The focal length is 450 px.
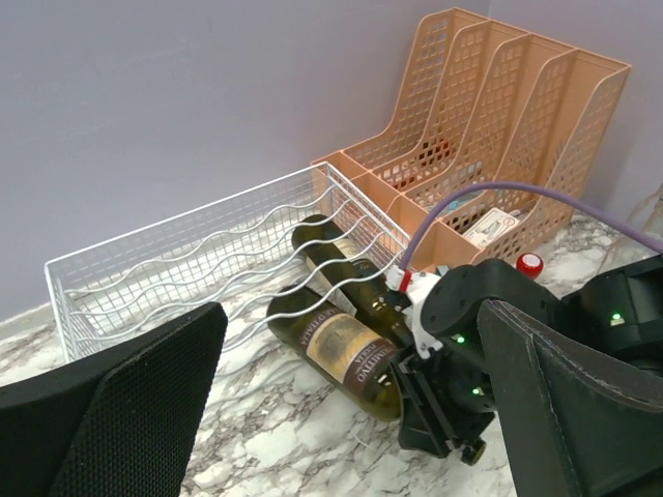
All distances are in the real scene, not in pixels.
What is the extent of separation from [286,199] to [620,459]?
767 mm

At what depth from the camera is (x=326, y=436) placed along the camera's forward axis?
51.1 cm

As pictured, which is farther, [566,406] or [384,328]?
[384,328]

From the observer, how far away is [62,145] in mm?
583

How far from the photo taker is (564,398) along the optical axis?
8.5 cm

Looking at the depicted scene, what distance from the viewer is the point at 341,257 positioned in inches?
23.77

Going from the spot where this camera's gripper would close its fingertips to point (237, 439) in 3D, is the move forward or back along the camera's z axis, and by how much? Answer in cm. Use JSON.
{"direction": "forward", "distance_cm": 36.9}

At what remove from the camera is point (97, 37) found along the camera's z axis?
0.537 metres

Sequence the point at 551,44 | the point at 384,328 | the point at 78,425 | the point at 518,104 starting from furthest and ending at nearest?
the point at 518,104 > the point at 551,44 > the point at 384,328 > the point at 78,425

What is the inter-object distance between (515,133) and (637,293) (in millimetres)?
424

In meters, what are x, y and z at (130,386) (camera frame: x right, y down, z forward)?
(-0.040, 0.028, 0.094)

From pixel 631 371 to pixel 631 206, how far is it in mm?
814

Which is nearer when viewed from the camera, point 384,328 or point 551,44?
point 384,328

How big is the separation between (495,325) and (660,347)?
183mm

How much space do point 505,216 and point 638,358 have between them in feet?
1.453

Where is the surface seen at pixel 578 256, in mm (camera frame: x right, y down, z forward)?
(399, 13, 687)

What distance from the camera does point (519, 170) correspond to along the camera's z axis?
2.296ft

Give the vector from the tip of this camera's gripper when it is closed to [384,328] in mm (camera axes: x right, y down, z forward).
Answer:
(60, 79, 403)

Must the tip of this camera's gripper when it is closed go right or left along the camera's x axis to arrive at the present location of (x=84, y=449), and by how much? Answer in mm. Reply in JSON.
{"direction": "left", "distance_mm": 49}

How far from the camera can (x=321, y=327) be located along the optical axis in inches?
20.10

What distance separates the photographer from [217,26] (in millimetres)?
595

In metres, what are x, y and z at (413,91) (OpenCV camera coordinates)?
(0.150, -0.282, 0.799)

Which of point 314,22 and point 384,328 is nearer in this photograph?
point 384,328

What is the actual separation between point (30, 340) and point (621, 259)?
838mm

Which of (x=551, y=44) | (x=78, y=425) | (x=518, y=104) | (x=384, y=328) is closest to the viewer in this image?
(x=78, y=425)

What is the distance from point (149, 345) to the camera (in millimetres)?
105

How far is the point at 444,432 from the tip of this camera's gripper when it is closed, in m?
0.282
